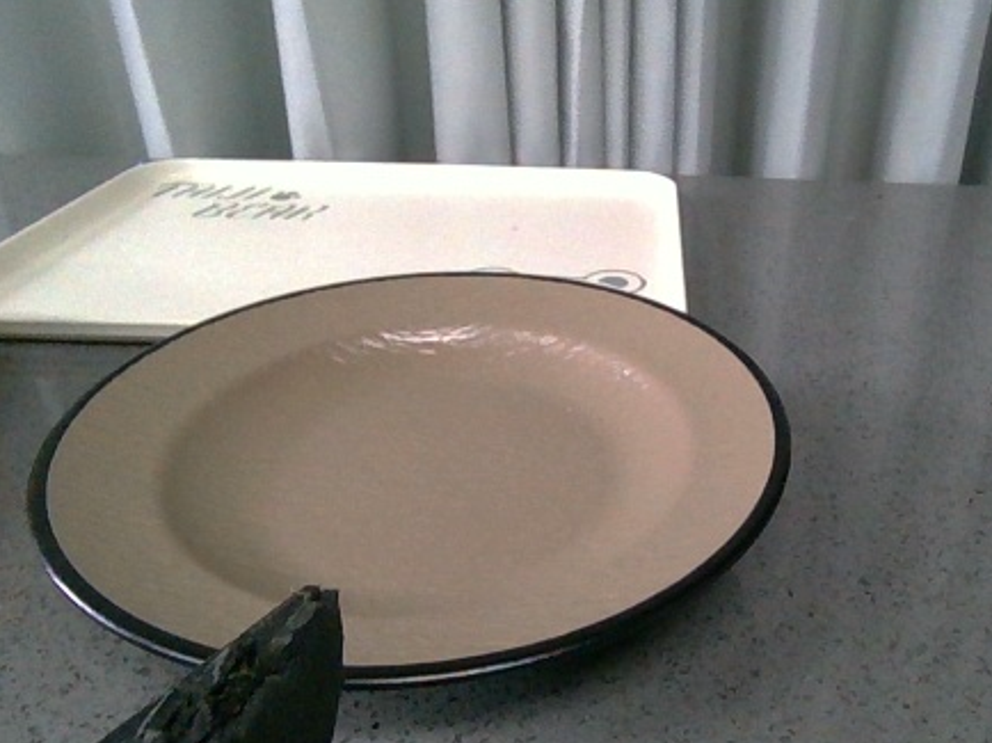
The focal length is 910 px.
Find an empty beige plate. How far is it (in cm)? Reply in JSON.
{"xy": [435, 460], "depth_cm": 32.5}
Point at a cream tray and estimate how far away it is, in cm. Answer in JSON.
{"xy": [298, 241], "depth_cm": 56.3}
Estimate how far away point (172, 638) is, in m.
0.20
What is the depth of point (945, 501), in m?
0.34
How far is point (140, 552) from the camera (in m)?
0.24
